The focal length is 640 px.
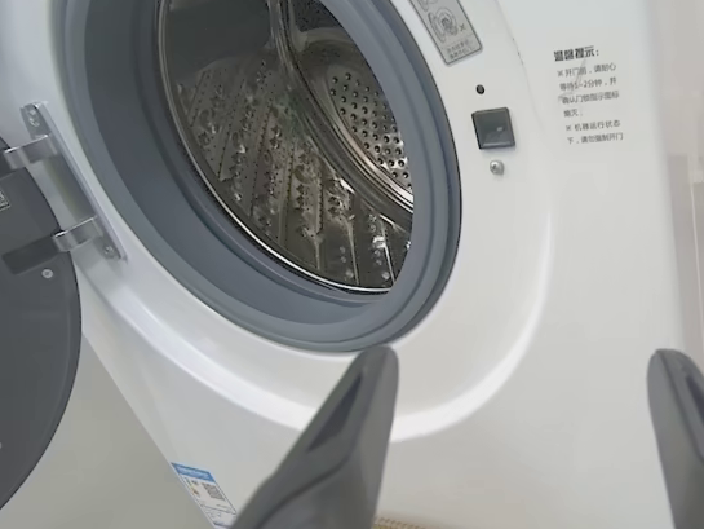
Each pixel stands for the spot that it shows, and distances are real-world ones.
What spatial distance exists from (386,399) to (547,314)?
288mm

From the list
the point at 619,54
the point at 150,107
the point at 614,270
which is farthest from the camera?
the point at 150,107

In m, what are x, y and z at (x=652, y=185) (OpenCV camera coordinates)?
(0.145, -0.040, 0.293)

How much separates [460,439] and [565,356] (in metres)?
0.13

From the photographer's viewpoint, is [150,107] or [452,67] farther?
[150,107]

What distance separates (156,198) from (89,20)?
0.15 meters

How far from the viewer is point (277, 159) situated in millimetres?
798

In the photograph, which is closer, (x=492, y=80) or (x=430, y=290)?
(x=492, y=80)

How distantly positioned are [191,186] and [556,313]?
380 millimetres

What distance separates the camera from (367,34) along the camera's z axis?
366 millimetres

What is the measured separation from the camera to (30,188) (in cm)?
58.1

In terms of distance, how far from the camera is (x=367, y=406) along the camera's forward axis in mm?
92

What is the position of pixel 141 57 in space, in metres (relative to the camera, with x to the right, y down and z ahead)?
(-0.162, -0.162, 0.568)

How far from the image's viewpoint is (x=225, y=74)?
2.534 feet

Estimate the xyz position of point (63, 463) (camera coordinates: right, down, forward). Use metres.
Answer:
(-0.457, 0.324, 1.130)

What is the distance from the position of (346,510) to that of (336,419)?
0.01 meters

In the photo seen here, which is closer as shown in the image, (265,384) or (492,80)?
(492,80)

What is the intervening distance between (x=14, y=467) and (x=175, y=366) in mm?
148

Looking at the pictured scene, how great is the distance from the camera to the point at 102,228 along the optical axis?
612mm

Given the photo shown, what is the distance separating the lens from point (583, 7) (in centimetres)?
27.6

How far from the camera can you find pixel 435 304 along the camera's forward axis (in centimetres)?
44.7

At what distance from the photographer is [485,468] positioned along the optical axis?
0.47 metres

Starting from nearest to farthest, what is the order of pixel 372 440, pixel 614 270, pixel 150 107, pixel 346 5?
1. pixel 372 440
2. pixel 614 270
3. pixel 346 5
4. pixel 150 107
